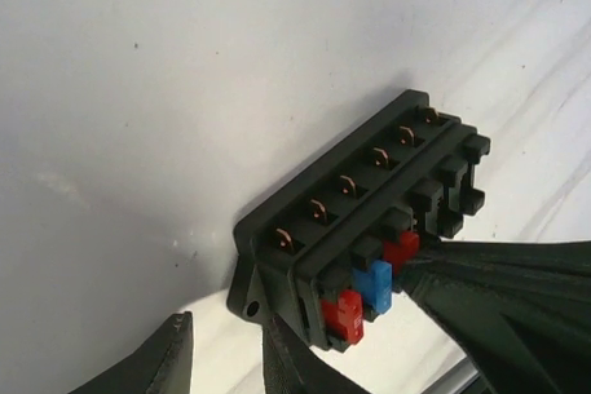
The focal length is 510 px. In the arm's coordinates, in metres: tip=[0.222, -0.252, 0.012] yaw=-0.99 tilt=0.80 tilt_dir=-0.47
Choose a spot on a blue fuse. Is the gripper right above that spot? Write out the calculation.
Blue fuse: pixel (374, 282)
Going straight down, the gripper lands at: (207, 318)
Gap right in the picture ≈ 0.030 m
Gap up in the picture ≈ 0.016 m
Picture right, in the arm's axes = (cos(yaw), sin(yaw)) = (cos(-0.99), sin(-0.99)) = (0.549, -0.836)
Picture up, in the arm's axes = (-sin(yaw), cos(yaw)) = (0.836, 0.549)
Move = gap right * picture right + gap up * picture up = 0.030 * (0.549, -0.836) + 0.016 * (0.836, 0.549) = (0.030, -0.016) m
Goal = tip + move = (0.222, -0.252) + (0.030, -0.016) = (0.252, -0.268) m
Distance to move = sqrt(0.030^2 + (-0.016)^2) = 0.034 m
Lined up (within 0.02 m)? 0.034 >= 0.02, so no
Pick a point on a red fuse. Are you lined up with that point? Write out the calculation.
Red fuse: pixel (345, 314)
Going straight down, the gripper lands at: (207, 318)
Gap right in the picture ≈ 0.018 m
Gap up in the picture ≈ 0.011 m
Picture right, in the arm's axes = (cos(yaw), sin(yaw)) = (cos(-0.99), sin(-0.99)) = (0.549, -0.836)
Picture up, in the arm's axes = (-sin(yaw), cos(yaw)) = (0.836, 0.549)
Move = gap right * picture right + gap up * picture up = 0.018 * (0.549, -0.836) + 0.011 * (0.836, 0.549) = (0.019, -0.009) m
Goal = tip + move = (0.222, -0.252) + (0.019, -0.009) = (0.241, -0.261) m
Distance to move = sqrt(0.019^2 + (-0.009)^2) = 0.021 m
Lined up (within 0.02 m)? 0.021 >= 0.02, so no
